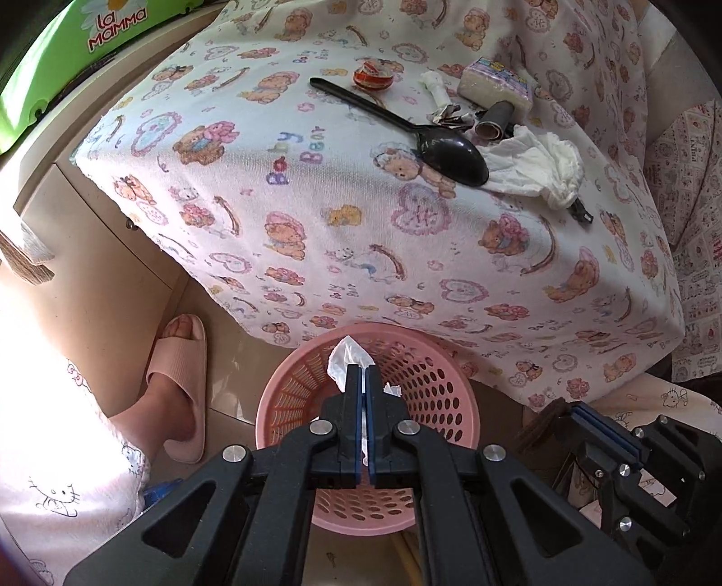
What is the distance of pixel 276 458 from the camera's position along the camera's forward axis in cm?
6.2

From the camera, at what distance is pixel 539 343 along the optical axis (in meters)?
0.229

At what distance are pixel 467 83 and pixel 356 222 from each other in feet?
0.451

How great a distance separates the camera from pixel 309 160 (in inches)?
4.00

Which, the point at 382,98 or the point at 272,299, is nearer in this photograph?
the point at 382,98

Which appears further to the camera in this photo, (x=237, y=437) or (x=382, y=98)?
(x=237, y=437)

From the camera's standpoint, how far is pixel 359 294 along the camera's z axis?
211mm

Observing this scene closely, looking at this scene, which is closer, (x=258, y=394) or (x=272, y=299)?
(x=272, y=299)

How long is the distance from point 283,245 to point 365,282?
0.198 ft

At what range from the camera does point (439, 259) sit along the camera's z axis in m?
0.137

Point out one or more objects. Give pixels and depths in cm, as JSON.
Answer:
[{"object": "pink slipper", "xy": [180, 360], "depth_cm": 38.3}, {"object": "table", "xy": [317, 234], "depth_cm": 13.8}, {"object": "black spoon", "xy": [451, 152], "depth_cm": 11.0}, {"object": "dark tube", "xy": [493, 118], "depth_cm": 12.0}, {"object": "bigger crumpled white tissue", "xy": [541, 166], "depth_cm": 11.0}, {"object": "small crinkled foil scrap", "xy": [451, 116], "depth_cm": 12.1}]

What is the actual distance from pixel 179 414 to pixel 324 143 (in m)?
0.448

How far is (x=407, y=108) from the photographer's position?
5.05 inches

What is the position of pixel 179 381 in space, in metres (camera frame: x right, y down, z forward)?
(-0.291, 0.130, 0.366)

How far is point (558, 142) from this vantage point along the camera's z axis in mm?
111

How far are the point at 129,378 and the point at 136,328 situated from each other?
0.297ft

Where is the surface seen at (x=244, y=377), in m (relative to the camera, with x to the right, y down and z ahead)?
(-0.205, 0.137, 0.455)

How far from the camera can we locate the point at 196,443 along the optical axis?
1.249ft
